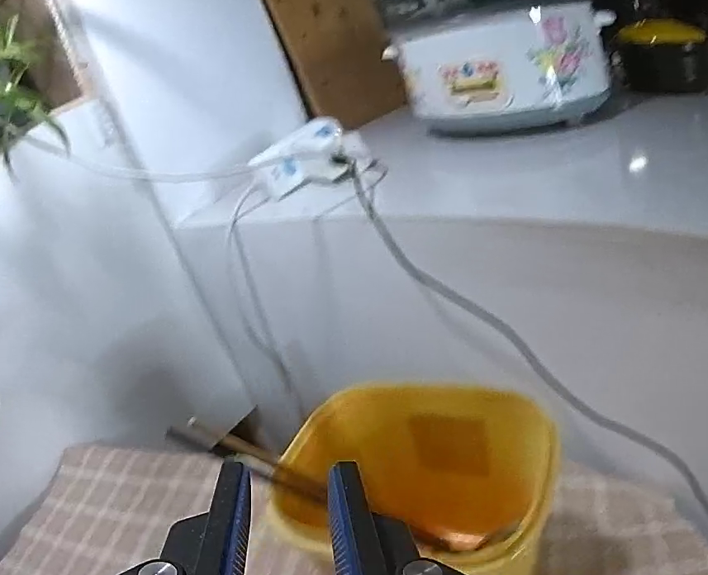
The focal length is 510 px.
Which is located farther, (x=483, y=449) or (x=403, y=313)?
(x=403, y=313)

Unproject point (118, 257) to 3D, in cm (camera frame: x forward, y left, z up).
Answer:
(57.9, 28.8, 4.2)

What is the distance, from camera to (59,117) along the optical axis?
502mm

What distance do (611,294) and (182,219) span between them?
520 mm

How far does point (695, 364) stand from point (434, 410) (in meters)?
0.194

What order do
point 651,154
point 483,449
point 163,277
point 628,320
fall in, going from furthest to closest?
point 163,277
point 651,154
point 628,320
point 483,449

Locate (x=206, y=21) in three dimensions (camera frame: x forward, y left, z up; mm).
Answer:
(634, 195, 387)

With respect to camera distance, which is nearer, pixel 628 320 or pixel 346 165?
pixel 628 320

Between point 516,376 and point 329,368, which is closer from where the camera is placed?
point 516,376

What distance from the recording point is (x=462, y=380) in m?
0.464

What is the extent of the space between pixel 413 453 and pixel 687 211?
9.78 inches

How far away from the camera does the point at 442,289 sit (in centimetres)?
41.8

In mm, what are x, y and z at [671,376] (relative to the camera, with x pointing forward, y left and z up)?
(311, -231, -56)

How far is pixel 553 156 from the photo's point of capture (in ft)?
1.460

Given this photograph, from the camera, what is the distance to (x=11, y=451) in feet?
1.564

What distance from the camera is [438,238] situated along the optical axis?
1.284 ft

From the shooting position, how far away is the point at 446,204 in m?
0.402

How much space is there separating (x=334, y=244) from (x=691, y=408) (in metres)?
0.337

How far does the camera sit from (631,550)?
0.280m

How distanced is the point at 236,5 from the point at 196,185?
29.5cm

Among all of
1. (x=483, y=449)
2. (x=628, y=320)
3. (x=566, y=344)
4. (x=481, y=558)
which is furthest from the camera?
(x=566, y=344)

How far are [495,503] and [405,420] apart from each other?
8.4 centimetres

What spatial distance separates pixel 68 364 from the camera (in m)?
0.535
